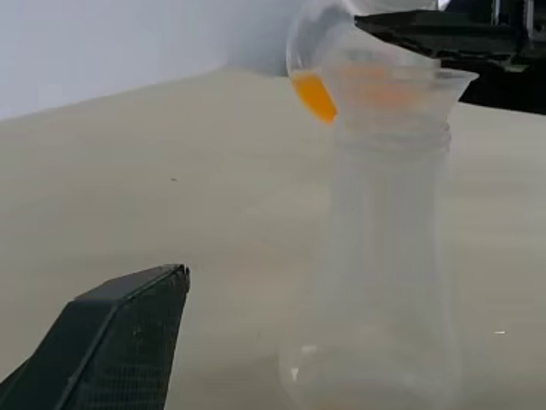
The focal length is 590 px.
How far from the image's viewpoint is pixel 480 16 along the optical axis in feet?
0.853

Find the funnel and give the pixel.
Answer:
[393, 95]

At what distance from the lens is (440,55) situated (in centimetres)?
26.7

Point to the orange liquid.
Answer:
[318, 92]

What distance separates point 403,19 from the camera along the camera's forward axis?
10.23 inches

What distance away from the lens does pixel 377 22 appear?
26.5 cm

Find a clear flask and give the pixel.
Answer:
(368, 6)

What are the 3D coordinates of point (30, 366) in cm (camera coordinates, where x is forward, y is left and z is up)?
(6.7, 2.7, -1.8)

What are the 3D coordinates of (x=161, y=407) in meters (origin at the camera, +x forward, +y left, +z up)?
(0.089, 0.017, -0.031)

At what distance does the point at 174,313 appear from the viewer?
3.78 inches

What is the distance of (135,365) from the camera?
0.078m

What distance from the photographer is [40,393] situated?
0.208 feet

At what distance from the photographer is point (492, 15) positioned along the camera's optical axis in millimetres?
258
